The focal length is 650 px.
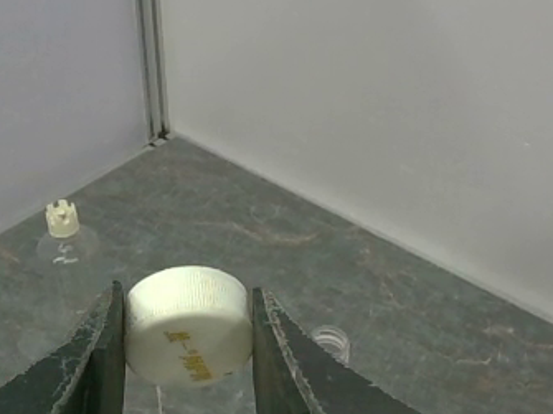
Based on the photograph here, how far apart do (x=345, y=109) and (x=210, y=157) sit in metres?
0.27

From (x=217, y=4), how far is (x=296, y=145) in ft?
0.80

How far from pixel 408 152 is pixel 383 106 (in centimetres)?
6.9

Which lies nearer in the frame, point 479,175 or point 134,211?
point 479,175

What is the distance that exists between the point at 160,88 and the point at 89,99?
5.49 inches

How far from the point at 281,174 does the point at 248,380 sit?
0.40m

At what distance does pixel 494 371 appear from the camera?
752 millimetres

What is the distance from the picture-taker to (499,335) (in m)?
0.80

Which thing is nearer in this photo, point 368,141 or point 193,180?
point 368,141

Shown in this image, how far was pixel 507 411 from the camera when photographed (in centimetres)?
71.1

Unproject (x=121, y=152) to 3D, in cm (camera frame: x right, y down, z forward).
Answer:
(-27.9, -9.8, 113.7)

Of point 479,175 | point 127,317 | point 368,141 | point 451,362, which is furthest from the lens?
point 368,141

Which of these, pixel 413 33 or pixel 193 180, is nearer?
pixel 413 33

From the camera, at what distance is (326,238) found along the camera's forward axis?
0.92m

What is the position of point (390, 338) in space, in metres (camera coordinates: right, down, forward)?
(0.133, 0.157, 0.784)

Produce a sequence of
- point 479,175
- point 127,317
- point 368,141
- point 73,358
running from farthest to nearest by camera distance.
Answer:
point 368,141 → point 479,175 → point 127,317 → point 73,358

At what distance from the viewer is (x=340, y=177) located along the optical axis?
962 millimetres

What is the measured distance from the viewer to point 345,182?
3.150ft

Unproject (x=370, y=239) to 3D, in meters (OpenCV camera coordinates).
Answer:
(0.129, 0.046, 0.923)

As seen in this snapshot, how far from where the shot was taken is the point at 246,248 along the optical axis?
2.951ft

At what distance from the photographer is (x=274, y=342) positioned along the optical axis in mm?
109

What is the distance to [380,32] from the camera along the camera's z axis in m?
0.81

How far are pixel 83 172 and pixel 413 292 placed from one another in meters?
0.58
